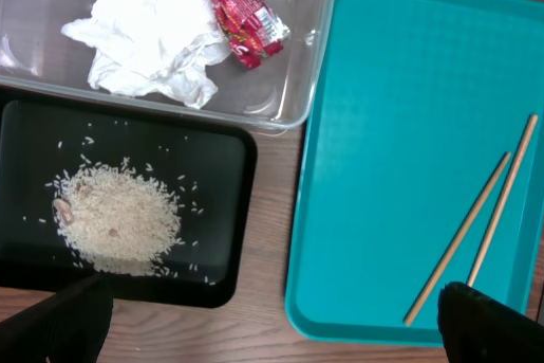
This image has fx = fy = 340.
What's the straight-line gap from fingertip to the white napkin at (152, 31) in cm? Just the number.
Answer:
31.4
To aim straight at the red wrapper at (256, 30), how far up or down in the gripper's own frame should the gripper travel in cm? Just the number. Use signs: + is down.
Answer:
-5.0
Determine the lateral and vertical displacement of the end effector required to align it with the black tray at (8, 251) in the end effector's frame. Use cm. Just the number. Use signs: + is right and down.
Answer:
(-28.5, 16.0)
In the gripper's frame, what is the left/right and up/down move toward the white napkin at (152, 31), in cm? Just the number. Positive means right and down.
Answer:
(-12.1, -5.0)
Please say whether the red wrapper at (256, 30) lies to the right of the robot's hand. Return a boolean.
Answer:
False
